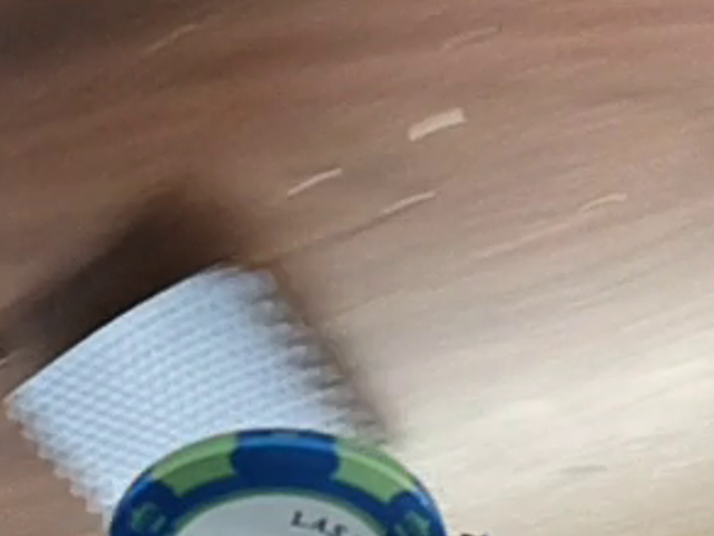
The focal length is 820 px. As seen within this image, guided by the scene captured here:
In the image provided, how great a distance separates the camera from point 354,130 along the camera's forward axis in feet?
0.679

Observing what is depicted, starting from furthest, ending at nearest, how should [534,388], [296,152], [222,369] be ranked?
[534,388] > [296,152] > [222,369]

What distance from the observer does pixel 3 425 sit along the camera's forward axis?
21.3 cm

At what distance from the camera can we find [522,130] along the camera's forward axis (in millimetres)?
212

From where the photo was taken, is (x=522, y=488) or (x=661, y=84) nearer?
(x=661, y=84)

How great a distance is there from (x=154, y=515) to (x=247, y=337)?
101 millimetres

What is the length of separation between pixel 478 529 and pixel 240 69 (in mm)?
149

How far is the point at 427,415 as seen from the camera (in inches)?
8.91

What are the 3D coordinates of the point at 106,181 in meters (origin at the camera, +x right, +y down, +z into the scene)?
(-0.064, -0.022, 0.202)

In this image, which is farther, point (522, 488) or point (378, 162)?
point (522, 488)

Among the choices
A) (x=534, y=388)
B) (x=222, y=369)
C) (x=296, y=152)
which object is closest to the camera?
(x=222, y=369)

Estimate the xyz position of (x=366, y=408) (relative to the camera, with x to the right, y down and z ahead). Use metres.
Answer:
(0.003, 0.038, 0.224)

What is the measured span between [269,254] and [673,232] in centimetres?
11.5

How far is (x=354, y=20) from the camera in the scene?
0.201 m

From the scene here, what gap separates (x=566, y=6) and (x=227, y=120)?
95 millimetres

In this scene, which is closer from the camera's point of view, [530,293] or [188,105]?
[188,105]

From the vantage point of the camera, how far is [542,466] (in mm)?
235

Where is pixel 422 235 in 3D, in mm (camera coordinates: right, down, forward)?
(17, -9, 215)

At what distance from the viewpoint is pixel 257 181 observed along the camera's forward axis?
0.678 ft

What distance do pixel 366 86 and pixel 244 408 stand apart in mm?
86

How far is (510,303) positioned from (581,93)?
60 mm

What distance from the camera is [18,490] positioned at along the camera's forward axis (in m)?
0.217

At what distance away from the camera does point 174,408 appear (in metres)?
0.184
